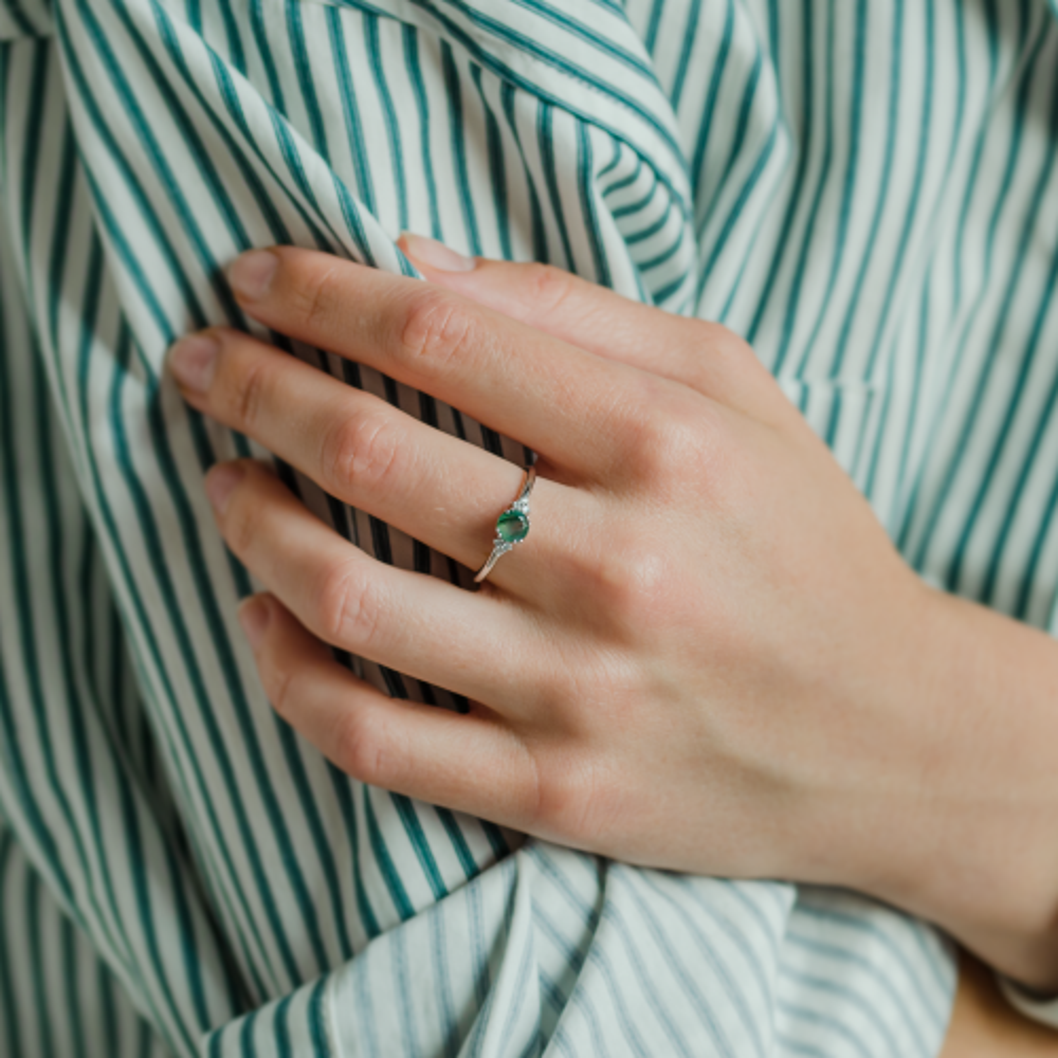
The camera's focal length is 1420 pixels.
Okay, and how long is the ring at (511, 525)? Give it in cm.
about 1.9 cm
What depth would a depth sensor at the camera report for the ring at (511, 525)? Give it in cm.
about 20.6 cm
